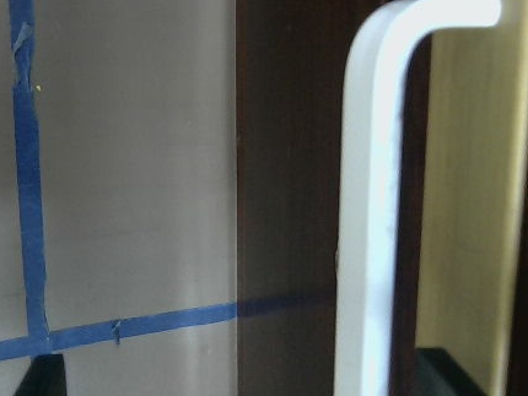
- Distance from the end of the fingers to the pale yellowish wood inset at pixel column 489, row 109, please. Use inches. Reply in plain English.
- 3.7 inches away.
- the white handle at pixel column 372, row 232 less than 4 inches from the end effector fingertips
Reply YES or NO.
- YES
